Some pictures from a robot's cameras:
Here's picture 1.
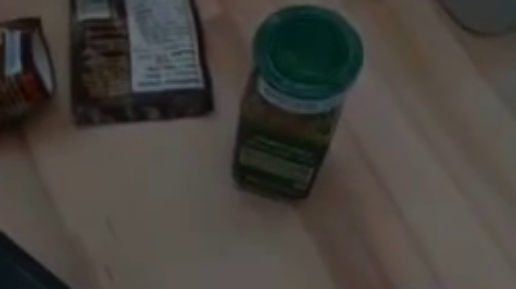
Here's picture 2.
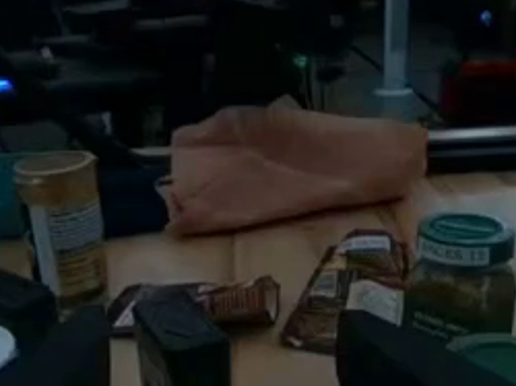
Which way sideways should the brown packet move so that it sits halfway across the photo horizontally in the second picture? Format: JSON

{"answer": "left"}

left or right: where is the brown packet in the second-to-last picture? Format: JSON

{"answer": "left"}

